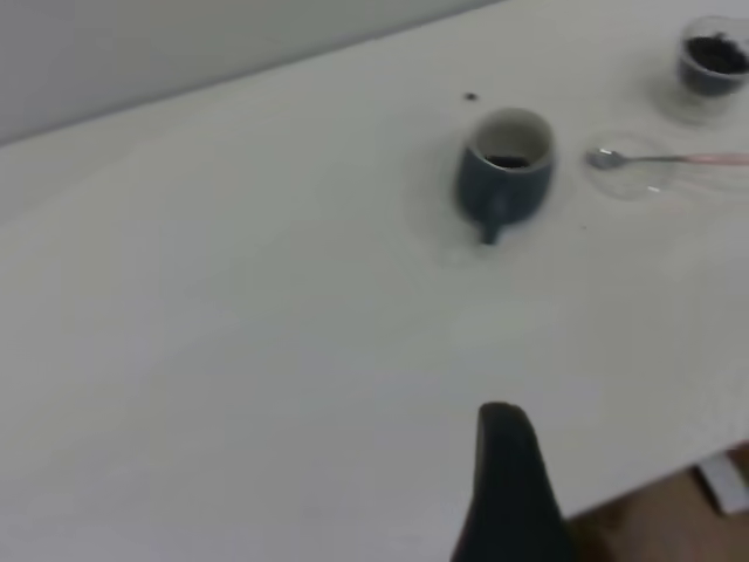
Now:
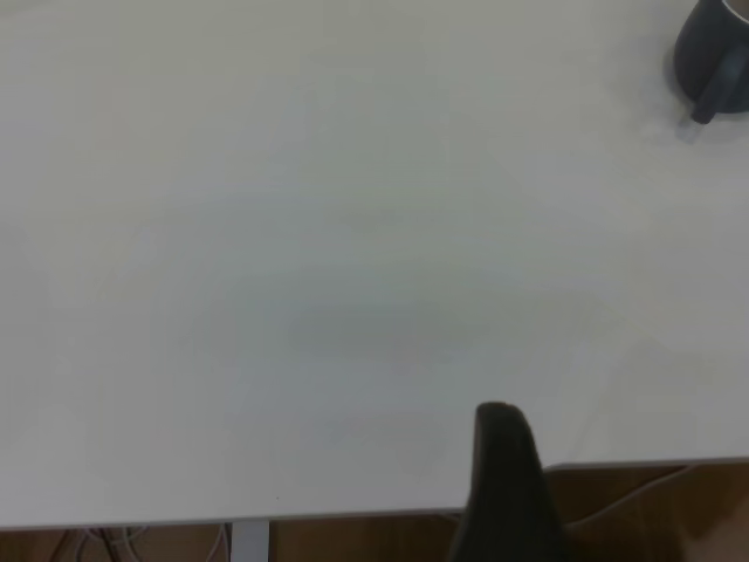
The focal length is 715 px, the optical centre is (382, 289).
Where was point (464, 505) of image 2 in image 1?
on the gripper
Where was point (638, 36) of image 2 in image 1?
[424, 179]
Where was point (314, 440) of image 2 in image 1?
out of view
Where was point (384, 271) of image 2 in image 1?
[281, 444]
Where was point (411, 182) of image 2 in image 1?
[280, 357]
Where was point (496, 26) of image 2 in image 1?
[310, 200]
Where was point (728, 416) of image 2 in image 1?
[580, 476]
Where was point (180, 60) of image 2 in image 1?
[43, 308]
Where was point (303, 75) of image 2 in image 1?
[159, 290]
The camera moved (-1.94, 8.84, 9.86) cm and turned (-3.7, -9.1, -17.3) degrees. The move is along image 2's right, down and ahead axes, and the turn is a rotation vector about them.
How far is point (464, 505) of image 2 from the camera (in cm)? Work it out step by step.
Same point in image 1: it moves with the camera, so can't triangulate
Depth by eye ≈ 9.3 cm
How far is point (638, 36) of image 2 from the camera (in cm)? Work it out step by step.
Same point in image 1: (424, 179)
Lens distortion: small
Corrected for the turn = (424, 179) rotated by (3.7, 9.1, 17.3) degrees = (579, 164)
Shift in y = 164 - 36 = 128 px
Pixels from centre = 164 - 289 = -125 px
Depth = (focal length * move down - pixels from centre * move ahead) / shift = (715 * 8.84 - (-125) * 9.86) / 128 = (6320.6 - (-1232.5)) / 128 = 7553.1 / 128 = 59.0 cm
